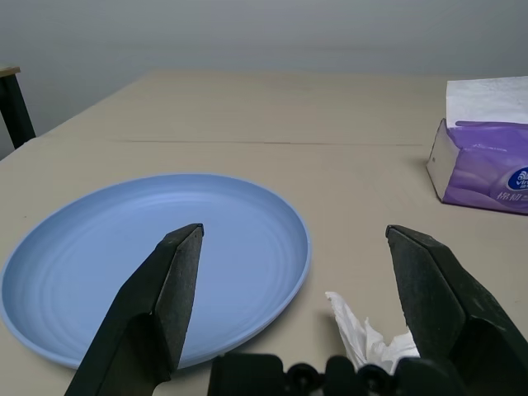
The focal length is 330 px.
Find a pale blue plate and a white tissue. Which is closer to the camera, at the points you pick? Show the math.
Pale blue plate: pixel (63, 276), depth ≈ 21.5 cm
White tissue: pixel (490, 99), depth ≈ 31.0 cm
Compare the depths: 21.5 < 31.0
Closer to the camera: pale blue plate
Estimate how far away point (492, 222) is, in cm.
29.0
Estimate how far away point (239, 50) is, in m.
1.111
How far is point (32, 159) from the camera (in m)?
0.396
